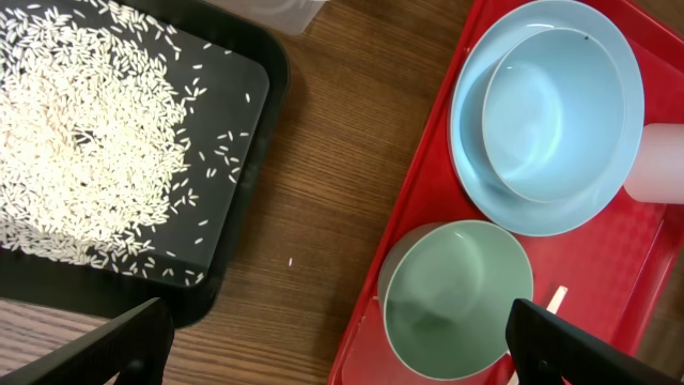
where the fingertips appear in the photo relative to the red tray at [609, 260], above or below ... Below
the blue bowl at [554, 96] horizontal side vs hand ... Right
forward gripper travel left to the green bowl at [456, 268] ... 16 cm
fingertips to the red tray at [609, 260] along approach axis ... 20 cm
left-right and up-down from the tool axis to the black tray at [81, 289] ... Left 16 cm; down 7 cm
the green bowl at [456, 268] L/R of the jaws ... Right
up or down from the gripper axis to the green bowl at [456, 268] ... Down
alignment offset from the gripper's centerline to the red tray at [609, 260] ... Right 26 cm; down 13 cm
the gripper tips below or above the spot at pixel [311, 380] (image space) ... Above
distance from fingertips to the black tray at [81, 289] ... 20 cm
